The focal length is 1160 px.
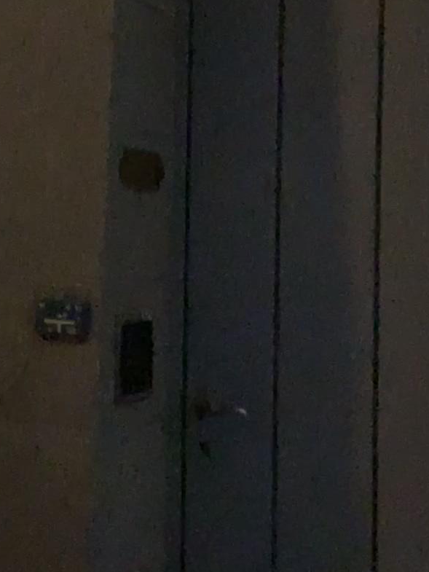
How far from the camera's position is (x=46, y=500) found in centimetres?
227

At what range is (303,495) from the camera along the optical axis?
2381 mm

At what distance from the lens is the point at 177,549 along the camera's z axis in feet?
8.08

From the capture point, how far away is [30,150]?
2295 millimetres

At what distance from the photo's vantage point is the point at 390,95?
228cm

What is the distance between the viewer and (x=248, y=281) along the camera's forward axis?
2.41 m

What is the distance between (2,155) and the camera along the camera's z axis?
2327 mm

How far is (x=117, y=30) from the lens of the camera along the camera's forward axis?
89.6 inches

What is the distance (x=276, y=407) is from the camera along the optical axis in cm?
239
